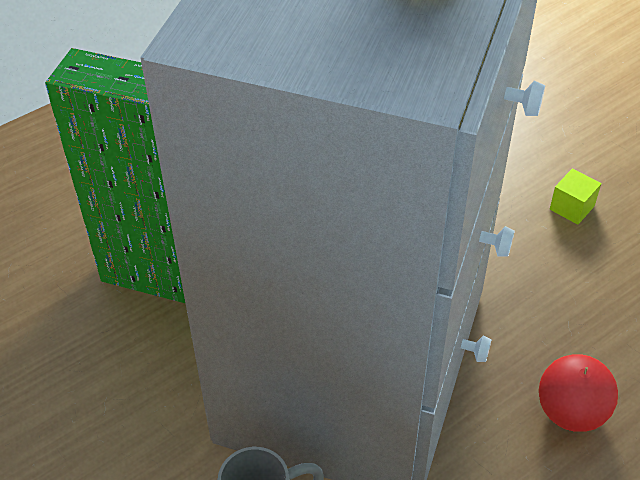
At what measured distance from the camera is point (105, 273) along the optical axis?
117.4 cm

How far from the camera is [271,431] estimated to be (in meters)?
0.99

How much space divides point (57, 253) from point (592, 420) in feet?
2.15

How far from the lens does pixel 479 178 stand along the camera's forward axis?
72.6 cm

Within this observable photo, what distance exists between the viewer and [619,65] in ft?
4.74

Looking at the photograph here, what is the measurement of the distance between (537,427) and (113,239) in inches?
20.00

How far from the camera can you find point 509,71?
2.471 ft

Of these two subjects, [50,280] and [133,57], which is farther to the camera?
[133,57]

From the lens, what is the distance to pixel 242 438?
1018 millimetres

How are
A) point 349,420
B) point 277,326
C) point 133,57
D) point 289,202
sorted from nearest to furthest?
point 289,202 < point 277,326 < point 349,420 < point 133,57

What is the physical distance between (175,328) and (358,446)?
0.977ft

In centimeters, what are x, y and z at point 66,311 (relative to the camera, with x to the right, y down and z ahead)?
(-29.6, 8.4, 116.3)

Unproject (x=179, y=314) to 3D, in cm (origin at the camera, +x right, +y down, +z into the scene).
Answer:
(-16.4, 8.7, 115.9)

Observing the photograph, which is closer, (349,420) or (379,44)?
(379,44)

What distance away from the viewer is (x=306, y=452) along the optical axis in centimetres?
99.4

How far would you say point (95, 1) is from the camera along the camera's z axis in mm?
2651

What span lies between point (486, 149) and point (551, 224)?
55.0 centimetres

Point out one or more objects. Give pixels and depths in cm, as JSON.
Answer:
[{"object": "cube", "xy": [575, 196], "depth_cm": 121.9}]
